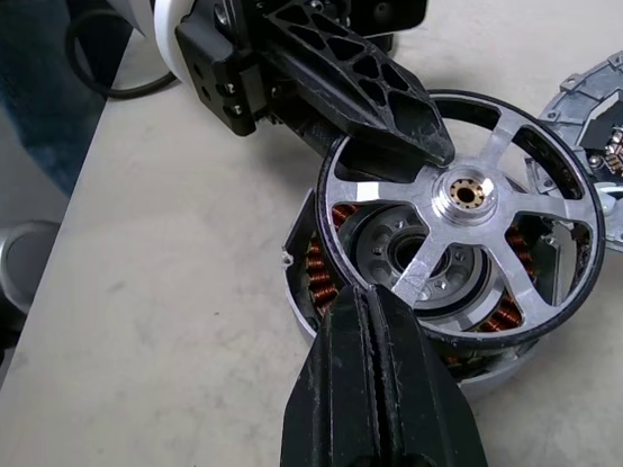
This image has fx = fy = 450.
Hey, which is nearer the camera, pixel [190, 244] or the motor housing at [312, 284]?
The motor housing at [312, 284].
